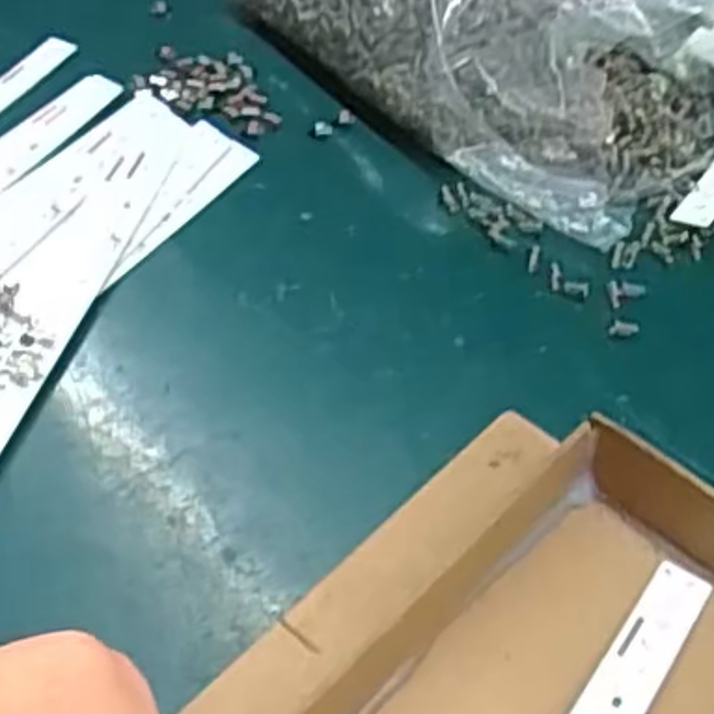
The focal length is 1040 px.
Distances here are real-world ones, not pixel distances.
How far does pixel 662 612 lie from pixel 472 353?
131 mm

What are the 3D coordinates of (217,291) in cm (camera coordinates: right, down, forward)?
(-5.9, -2.8, 43.9)

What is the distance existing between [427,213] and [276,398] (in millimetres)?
130

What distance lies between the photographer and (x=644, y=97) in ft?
1.719

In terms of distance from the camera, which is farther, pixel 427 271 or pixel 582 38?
pixel 582 38

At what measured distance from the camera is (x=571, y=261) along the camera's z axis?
17.90 inches

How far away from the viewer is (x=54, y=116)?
51.1 centimetres

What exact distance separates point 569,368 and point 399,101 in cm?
17.1

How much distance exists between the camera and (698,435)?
0.396 m

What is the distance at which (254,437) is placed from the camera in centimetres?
39.0

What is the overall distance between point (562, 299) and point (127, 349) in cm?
18.2

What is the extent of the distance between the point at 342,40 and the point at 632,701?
1.151ft

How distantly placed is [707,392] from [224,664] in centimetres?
21.4

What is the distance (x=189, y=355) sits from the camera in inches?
16.22

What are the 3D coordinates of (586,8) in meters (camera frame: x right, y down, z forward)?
(0.114, -0.174, 0.516)

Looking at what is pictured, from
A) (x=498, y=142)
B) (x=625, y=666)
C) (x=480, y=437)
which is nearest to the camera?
(x=625, y=666)

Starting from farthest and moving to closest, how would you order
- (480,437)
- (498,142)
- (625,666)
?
(498,142) > (480,437) > (625,666)

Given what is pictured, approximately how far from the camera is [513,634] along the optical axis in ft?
1.085

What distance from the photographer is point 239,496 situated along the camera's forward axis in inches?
14.60

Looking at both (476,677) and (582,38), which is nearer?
(476,677)

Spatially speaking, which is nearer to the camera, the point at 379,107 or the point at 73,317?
the point at 73,317

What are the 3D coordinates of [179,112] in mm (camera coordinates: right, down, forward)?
(-89, -123, 518)

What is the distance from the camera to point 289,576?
34.7cm
